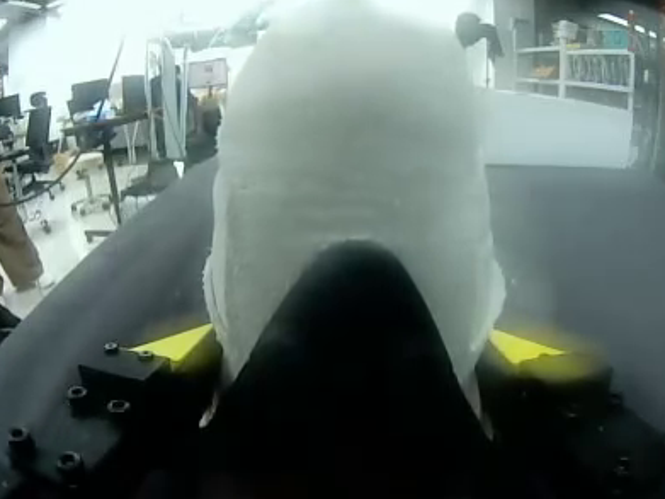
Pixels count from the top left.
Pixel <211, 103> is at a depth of 12 ft.
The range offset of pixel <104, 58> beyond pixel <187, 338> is 11 ft.
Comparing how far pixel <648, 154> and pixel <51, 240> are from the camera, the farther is pixel <648, 154>.
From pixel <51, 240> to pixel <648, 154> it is 17 ft.
